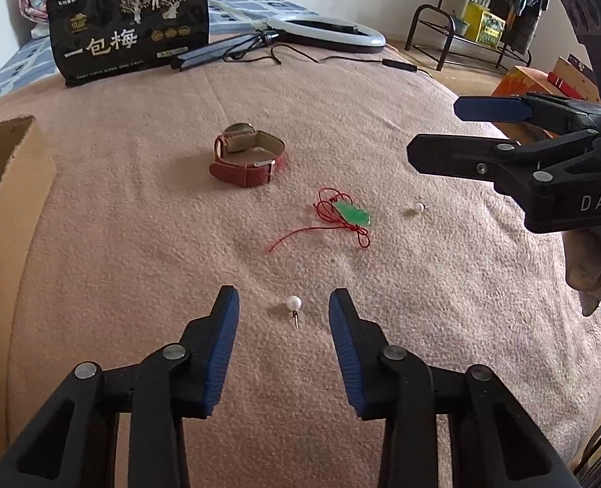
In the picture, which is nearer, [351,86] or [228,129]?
[228,129]

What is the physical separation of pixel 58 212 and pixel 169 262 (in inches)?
4.51

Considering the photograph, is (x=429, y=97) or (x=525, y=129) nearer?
(x=429, y=97)

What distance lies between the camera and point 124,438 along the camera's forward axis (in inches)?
4.46

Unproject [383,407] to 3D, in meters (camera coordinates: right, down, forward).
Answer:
(0.022, 0.043, 0.069)

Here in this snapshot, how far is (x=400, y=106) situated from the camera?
0.350 meters

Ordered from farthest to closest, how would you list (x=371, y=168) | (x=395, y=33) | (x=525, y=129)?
(x=395, y=33)
(x=525, y=129)
(x=371, y=168)

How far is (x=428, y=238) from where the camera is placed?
0.224m

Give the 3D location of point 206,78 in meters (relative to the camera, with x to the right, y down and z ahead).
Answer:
(-0.119, -0.212, 0.330)

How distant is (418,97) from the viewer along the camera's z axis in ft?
1.248

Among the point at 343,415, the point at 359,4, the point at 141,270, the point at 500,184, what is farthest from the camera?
the point at 359,4

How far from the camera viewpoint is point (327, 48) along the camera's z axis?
450mm

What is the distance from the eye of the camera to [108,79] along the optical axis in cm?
31.4

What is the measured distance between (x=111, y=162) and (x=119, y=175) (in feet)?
0.076

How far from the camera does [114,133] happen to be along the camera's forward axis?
244mm

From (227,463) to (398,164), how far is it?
0.275 metres

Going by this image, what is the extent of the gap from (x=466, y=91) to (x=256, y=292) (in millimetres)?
1759

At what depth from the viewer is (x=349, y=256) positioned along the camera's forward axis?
0.203 meters

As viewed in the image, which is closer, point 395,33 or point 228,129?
point 228,129

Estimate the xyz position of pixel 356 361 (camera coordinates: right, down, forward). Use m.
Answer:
(0.017, 0.034, 0.081)

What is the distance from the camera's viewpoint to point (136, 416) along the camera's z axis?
0.174 feet

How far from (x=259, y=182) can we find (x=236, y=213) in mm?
35
